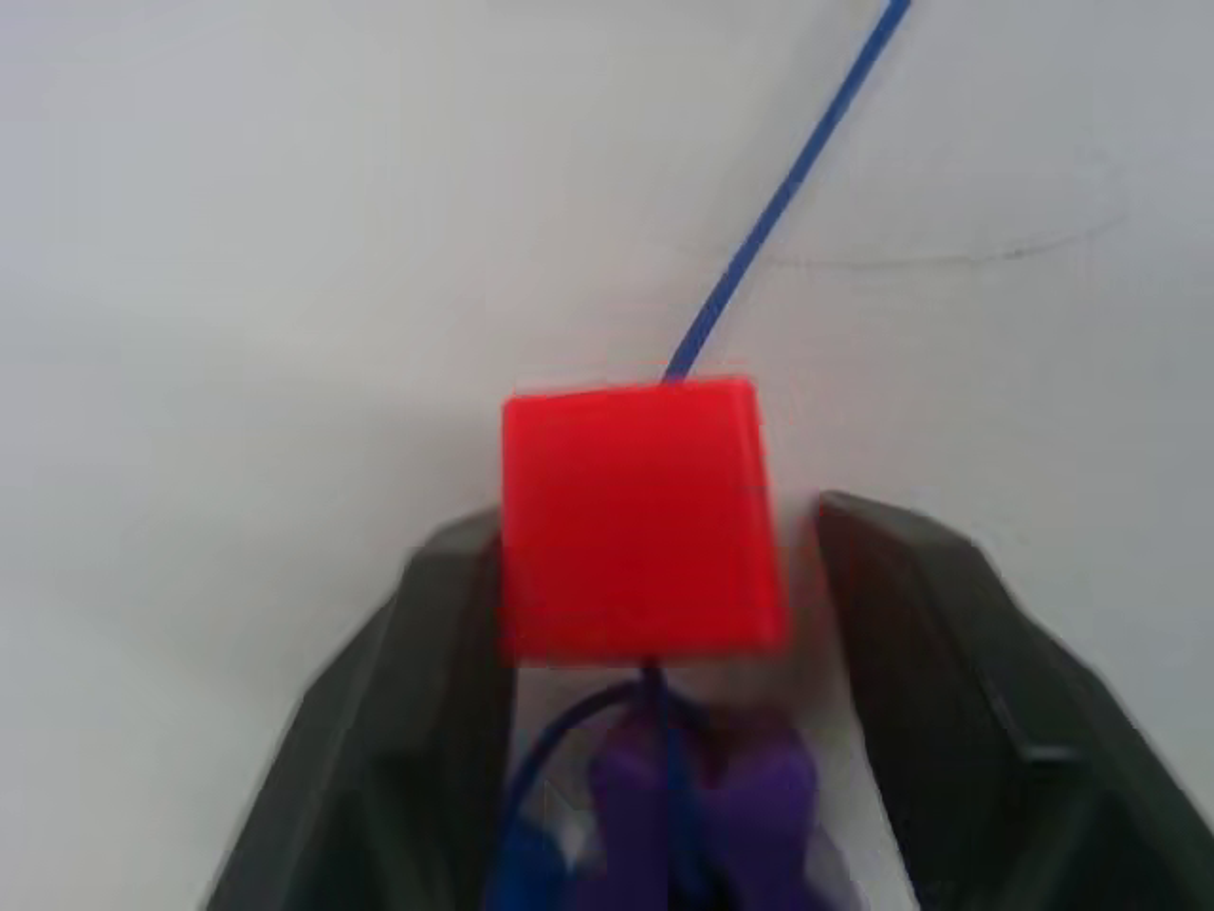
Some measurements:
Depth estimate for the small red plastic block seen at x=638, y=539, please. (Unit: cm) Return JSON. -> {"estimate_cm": 8.0}
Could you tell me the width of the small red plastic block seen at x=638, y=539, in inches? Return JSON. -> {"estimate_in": 1.2}
